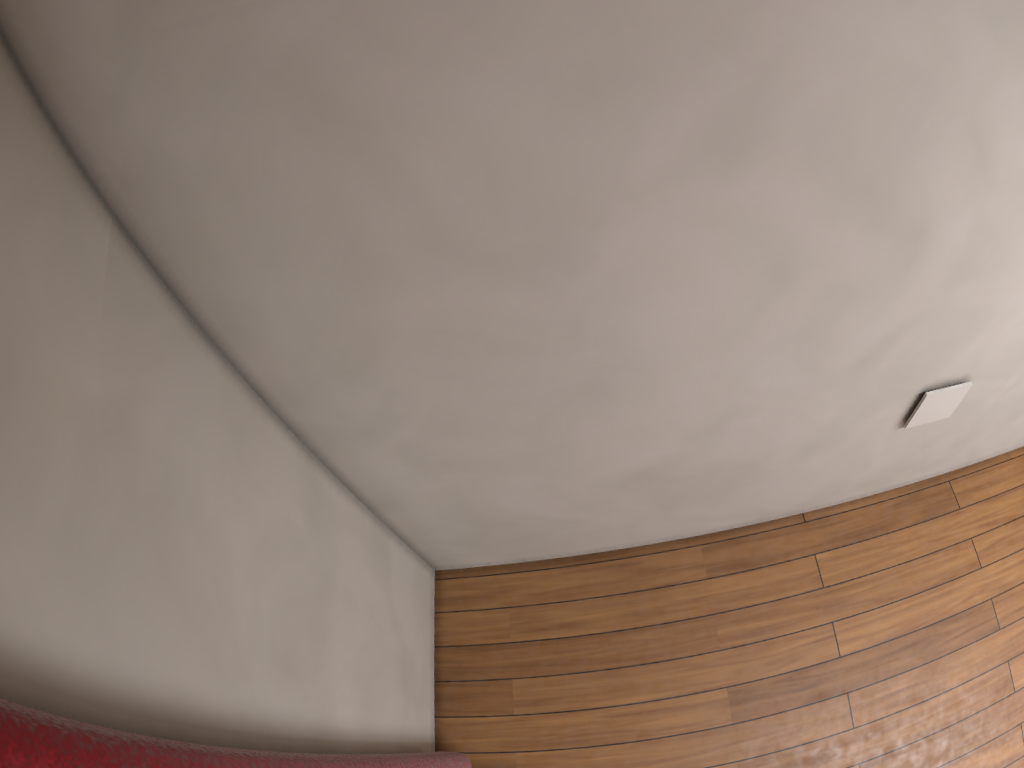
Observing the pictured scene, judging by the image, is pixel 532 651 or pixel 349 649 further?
pixel 532 651

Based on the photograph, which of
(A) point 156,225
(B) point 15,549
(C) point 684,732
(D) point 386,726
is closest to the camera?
(B) point 15,549

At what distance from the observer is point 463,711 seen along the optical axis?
1.650 metres

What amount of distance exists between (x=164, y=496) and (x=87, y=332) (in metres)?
0.301

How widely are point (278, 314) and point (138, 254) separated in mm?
291

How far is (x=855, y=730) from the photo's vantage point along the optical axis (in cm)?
127.0

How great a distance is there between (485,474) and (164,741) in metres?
1.021

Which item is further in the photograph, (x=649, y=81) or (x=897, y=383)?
(x=897, y=383)

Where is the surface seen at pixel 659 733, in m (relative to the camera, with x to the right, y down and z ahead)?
(0.503, 1.193, 1.468)

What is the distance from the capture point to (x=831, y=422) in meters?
1.290

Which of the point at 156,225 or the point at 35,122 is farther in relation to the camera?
the point at 156,225

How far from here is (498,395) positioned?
111.5 centimetres

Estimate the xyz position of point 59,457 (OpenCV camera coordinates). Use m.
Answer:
(-0.628, 0.102, 0.533)

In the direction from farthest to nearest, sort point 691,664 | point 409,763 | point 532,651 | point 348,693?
point 532,651 → point 691,664 → point 348,693 → point 409,763

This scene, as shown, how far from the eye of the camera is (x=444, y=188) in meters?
0.720

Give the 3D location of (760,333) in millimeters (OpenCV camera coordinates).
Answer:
(510, -104, 992)

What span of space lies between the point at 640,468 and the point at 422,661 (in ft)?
3.456

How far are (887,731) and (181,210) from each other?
2.445m

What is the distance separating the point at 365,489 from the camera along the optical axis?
4.713 ft

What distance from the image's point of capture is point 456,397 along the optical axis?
1114mm

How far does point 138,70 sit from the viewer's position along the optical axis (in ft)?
1.643

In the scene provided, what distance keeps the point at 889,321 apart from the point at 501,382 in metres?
0.894

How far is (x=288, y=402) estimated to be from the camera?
1.101 meters
